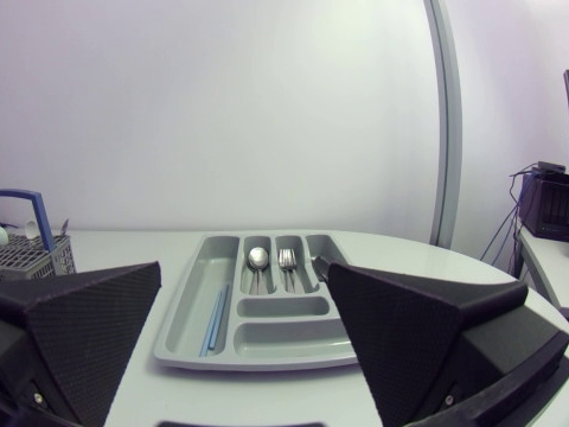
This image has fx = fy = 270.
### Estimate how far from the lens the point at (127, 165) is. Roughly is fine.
70 cm

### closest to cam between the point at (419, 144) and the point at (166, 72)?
the point at (166, 72)

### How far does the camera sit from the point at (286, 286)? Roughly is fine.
48 cm

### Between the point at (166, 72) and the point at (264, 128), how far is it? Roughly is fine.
34 cm

